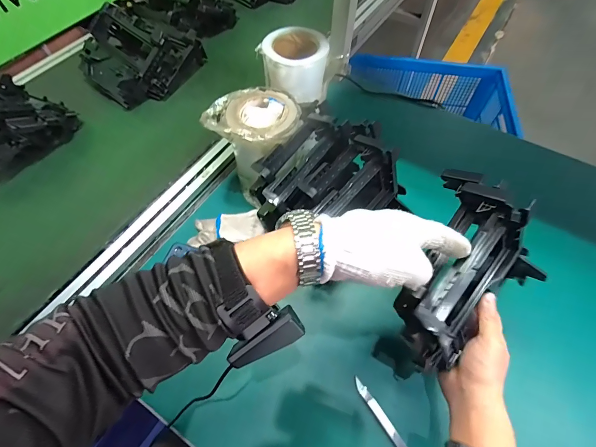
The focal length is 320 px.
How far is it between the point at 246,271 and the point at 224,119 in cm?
33.1

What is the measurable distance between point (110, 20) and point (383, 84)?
3.536 feet

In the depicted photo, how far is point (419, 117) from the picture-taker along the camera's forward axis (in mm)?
710

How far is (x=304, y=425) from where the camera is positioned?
42.9cm

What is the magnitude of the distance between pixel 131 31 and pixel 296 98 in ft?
1.630

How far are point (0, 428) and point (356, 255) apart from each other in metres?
0.239

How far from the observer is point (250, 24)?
35.06 inches

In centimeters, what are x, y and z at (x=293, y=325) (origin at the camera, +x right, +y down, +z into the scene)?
(-0.4, 9.2, 28.7)

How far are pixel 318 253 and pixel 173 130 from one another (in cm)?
59.6

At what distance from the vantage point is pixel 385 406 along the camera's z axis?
439mm

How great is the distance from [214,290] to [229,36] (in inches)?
32.80

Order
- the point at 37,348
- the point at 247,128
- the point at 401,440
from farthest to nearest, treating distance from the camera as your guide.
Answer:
the point at 247,128
the point at 401,440
the point at 37,348

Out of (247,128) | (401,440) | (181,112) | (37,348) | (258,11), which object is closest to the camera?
(37,348)

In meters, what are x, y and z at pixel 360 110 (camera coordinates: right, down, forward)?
(0.141, -0.254, 0.717)

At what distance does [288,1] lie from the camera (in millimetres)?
933

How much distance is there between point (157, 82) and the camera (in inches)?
26.78

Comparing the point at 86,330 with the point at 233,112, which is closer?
the point at 86,330

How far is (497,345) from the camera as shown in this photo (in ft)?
1.178

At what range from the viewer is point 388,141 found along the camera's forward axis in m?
0.727

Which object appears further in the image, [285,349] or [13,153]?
[13,153]

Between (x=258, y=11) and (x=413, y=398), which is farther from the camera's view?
(x=258, y=11)

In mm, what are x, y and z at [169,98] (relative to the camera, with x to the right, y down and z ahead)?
(-286, -279, 707)

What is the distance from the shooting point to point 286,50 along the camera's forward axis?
1.880 feet
